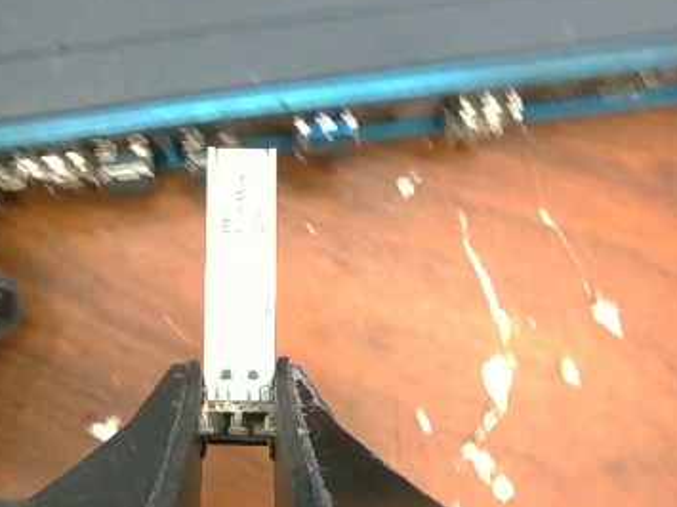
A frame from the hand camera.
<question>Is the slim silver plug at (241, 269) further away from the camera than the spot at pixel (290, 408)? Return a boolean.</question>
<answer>True</answer>
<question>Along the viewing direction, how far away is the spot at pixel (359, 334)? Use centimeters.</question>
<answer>20.8 centimeters.</answer>
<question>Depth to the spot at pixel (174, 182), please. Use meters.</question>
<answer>0.211 meters.</answer>
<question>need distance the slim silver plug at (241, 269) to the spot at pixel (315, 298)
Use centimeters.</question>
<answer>7.3 centimeters.</answer>
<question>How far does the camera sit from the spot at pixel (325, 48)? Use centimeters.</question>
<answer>17.6 centimeters.</answer>
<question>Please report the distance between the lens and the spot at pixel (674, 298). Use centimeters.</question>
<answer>21.5 centimeters.</answer>
